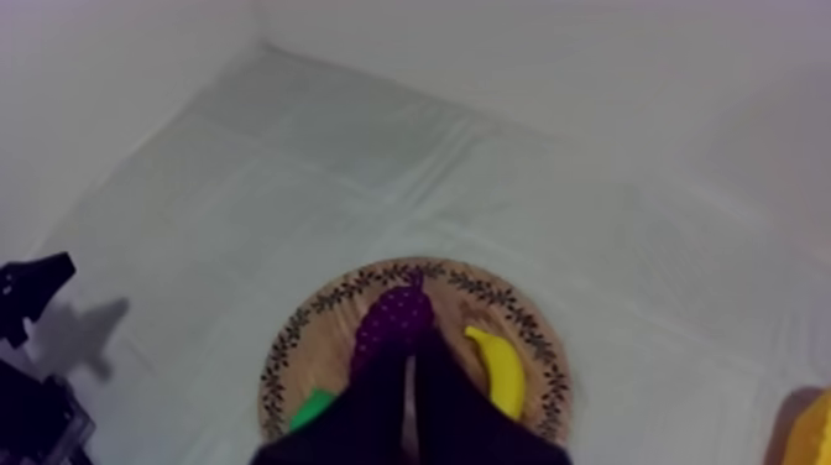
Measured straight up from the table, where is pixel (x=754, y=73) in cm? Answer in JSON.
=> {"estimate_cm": 20.5}
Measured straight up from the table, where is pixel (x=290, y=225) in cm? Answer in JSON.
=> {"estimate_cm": 0.0}
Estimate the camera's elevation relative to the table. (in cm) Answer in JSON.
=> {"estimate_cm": 47.0}
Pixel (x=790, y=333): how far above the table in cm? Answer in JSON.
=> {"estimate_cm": 0.0}
